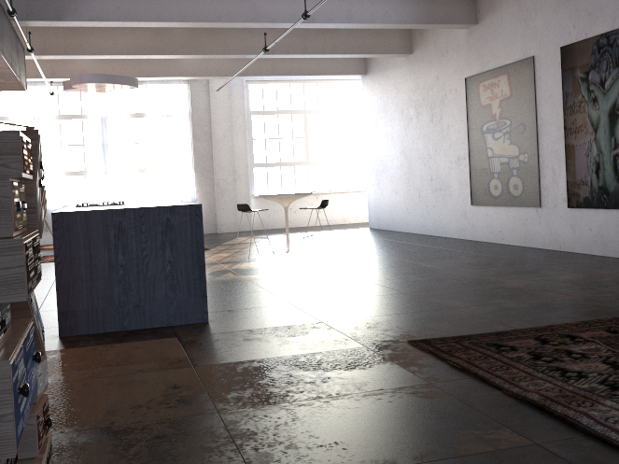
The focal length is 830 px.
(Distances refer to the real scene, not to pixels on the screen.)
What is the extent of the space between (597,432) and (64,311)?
4.46 m

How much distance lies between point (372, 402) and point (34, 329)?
1870mm

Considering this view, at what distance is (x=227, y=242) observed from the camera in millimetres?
16778

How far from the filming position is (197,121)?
20.3 meters

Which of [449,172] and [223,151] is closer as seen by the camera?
[449,172]

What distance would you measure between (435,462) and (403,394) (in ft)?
3.33

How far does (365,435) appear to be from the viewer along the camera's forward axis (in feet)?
11.5

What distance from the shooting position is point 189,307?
266 inches

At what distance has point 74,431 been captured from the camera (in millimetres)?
3884

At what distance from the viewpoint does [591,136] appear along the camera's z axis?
10.0 m

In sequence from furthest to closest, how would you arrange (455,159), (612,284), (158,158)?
1. (158,158)
2. (455,159)
3. (612,284)

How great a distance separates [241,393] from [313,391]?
0.38 m

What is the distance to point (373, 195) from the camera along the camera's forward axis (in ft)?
60.8

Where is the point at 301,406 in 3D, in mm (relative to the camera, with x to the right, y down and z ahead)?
(-37, 842, 4038)

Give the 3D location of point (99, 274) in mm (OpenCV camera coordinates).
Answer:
(-1629, 324, 6579)

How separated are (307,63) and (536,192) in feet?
26.4

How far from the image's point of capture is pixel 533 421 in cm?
353

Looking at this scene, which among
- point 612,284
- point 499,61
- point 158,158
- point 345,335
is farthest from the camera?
point 158,158

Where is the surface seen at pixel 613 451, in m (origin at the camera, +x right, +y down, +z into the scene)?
(1.15, 0.83, 3.09)

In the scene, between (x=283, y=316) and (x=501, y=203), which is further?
(x=501, y=203)

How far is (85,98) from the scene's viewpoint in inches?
780

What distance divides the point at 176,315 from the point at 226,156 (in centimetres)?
1394

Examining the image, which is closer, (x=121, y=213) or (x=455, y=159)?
(x=121, y=213)
